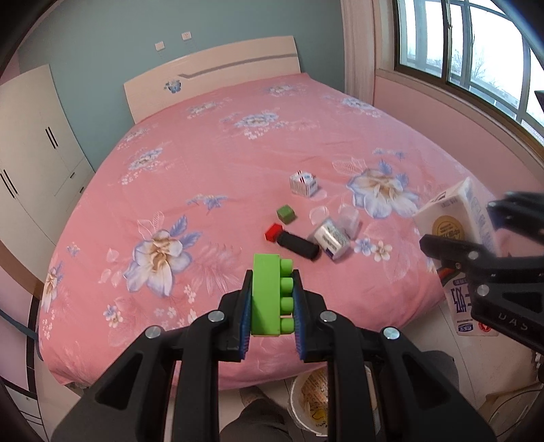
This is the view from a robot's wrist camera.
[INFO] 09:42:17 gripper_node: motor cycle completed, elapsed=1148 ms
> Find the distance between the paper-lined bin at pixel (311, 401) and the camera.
57.6 centimeters
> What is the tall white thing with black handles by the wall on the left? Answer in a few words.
a wardrobe or cupboard
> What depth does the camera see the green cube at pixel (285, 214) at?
46.7 centimeters
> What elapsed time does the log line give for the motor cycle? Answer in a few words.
1148 ms
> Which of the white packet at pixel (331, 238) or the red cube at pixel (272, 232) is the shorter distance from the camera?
The white packet
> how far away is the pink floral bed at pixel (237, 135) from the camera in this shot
83.5 centimeters
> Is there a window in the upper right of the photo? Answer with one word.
Yes
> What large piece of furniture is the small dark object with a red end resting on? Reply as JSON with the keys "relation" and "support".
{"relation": "on", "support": "bed"}
